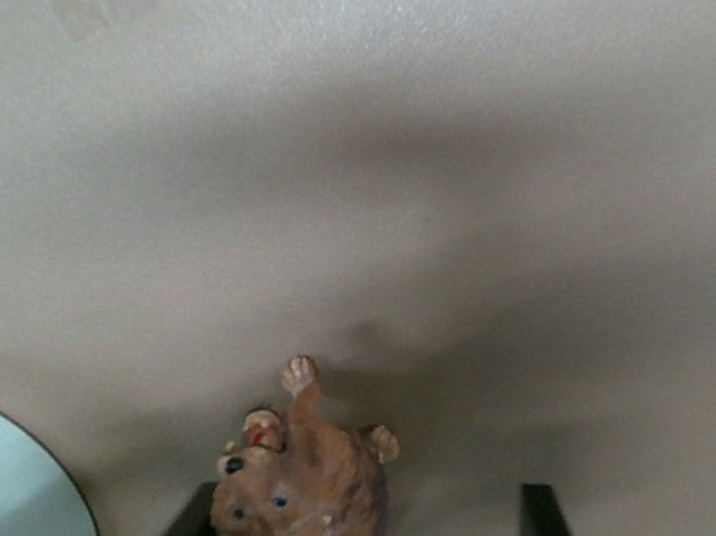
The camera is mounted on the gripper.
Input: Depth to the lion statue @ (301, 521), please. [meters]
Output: The camera is separated from the lion statue @ (301, 521) by 0.13 meters.
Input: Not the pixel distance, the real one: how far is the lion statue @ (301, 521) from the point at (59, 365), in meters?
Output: From the lion statue @ (301, 521) to the point at (59, 365) it is 0.10 meters.
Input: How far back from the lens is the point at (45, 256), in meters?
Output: Looking through the camera, the point at (45, 256) is about 0.18 meters away.
